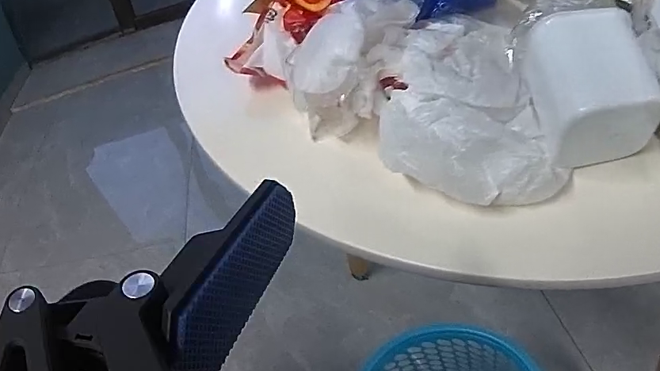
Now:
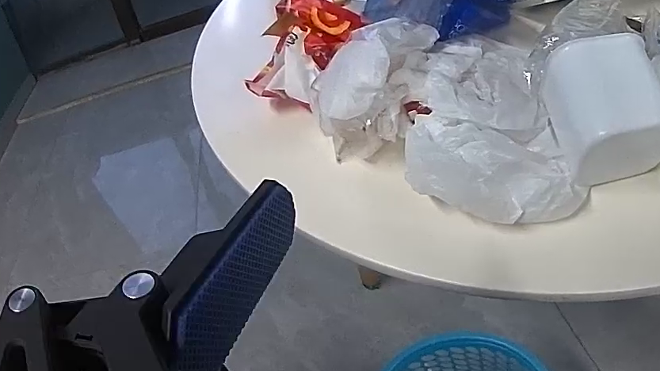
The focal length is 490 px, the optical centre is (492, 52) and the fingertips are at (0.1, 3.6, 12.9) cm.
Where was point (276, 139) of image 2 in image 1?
[255, 120]
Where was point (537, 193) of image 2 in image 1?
[514, 172]
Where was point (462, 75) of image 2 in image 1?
[441, 52]
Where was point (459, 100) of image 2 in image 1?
[436, 75]
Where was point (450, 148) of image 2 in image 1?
[423, 123]
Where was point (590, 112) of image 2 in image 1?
[571, 88]
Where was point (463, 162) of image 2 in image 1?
[436, 138]
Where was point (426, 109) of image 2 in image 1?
[402, 85]
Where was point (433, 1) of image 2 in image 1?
out of view
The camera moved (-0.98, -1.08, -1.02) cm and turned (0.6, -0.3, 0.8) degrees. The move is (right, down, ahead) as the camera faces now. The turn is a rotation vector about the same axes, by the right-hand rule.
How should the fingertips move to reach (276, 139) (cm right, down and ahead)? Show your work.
Same point in image 1: (255, 120)
Lens distortion: too large to triangulate
Depth by eye ≈ 32.7 cm
Right of the camera ≈ -15.7 cm
Down from the camera ≈ 6.3 cm
Offset = (right, down, depth) - fingertips = (-15.7, 6.3, 32.7) - (0.1, 3.6, 12.9) = (-15.8, 2.7, 19.8) cm
Between the fingers? no
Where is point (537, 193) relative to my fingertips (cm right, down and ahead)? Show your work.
Same point in image 1: (514, 172)
Lens distortion: small
Corrected for the turn = (514, 172) rotated by (-0.6, 0.3, -0.8) degrees = (518, 177)
Disparity in x = 518 - 537 = -19 px
Pixels from centre = 518 - 492 = 26 px
Depth = (focal length × move right - pixels from centre × move ahead) / disparity = (490 × (-0.98) - 26 × (-1.02)) / (-19) = (-480.2 - (-26.52)) / (-19) = -453.68 / (-19) = 23.9 cm
Right of the camera ≈ 2.3 cm
Down from the camera ≈ 7.1 cm
Offset = (right, down, depth) - fingertips = (2.3, 7.1, 23.9) - (0.1, 3.6, 12.9) = (2.2, 3.5, 11.0) cm
Between the fingers? no
